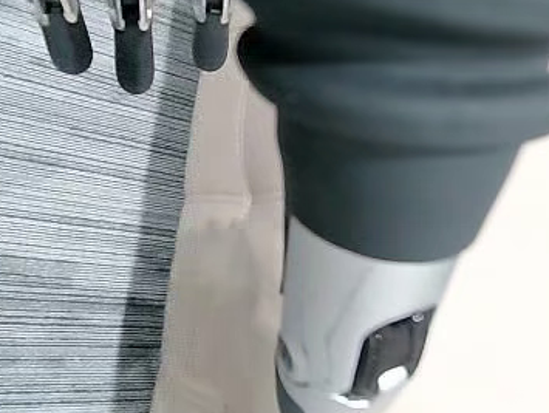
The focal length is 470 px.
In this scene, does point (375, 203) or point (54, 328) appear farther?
point (54, 328)

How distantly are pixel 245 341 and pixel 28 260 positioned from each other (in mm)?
302

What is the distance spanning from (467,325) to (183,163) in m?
0.42

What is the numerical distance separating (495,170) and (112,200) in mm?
569

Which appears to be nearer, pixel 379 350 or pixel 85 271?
pixel 379 350

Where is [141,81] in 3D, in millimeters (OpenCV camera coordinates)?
(-52, -49, 172)

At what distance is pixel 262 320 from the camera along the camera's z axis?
37.4cm

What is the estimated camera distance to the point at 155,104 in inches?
24.28

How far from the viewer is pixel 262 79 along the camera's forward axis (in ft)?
0.21

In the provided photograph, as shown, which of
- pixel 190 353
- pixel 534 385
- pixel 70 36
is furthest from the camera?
pixel 190 353

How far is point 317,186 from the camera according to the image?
0.07m

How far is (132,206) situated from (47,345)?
0.635 ft

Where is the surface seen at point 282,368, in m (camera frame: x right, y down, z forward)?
(0.001, 0.031, 0.094)

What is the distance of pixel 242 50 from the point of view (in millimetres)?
64

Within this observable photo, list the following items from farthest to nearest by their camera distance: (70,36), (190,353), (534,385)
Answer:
(190,353) > (534,385) > (70,36)

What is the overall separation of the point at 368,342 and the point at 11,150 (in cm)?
54.8

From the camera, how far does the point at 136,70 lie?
16.5cm

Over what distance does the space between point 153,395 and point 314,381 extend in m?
0.53

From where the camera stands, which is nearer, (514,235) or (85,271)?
(514,235)

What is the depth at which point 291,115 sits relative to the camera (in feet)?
0.21

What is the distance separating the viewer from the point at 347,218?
6.8cm

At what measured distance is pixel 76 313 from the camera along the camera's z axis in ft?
1.83

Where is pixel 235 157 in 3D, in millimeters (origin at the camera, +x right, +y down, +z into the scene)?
(-40, -50, 457)
